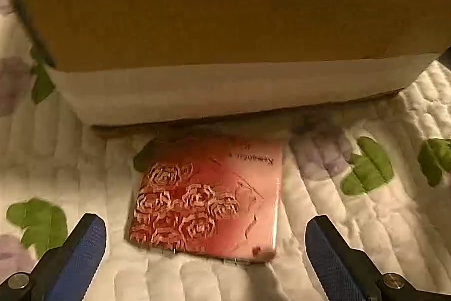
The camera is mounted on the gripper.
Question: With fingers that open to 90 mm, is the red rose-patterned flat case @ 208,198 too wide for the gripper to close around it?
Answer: no

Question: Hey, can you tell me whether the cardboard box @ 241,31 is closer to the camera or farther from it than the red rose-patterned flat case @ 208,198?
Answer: closer

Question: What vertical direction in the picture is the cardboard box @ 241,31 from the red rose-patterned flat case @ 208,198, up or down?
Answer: up

